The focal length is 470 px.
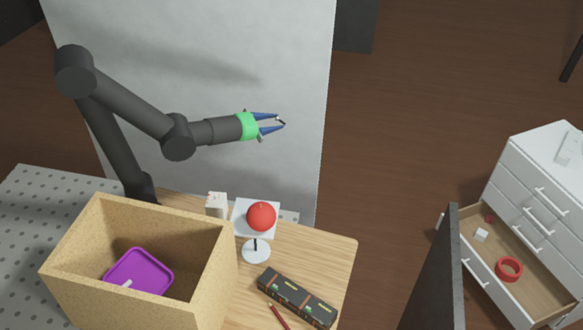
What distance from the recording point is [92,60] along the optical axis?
0.866 m

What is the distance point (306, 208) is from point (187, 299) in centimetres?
75.9

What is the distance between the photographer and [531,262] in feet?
6.715

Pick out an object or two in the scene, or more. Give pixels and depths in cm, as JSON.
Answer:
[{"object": "box", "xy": [297, 299], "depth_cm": 101.4}, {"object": "tray", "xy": [141, 273], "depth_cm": 99.4}]

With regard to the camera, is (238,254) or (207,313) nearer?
(207,313)

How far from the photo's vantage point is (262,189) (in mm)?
1708

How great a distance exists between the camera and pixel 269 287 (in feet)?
3.386

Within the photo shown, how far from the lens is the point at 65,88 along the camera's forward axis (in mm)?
827

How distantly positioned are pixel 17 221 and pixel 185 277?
0.477 meters

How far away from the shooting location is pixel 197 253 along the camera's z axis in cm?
102.5

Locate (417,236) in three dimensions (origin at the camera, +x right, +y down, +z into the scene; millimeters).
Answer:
(616, 348, 2292)

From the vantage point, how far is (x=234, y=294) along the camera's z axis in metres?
1.062

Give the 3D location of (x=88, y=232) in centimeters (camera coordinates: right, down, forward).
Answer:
(-41.3, 13.6, 95.3)

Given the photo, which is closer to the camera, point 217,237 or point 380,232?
point 217,237

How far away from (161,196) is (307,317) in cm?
51.8

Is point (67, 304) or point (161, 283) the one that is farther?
point (161, 283)

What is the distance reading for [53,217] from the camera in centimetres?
120.1

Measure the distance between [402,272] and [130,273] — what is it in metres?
1.460
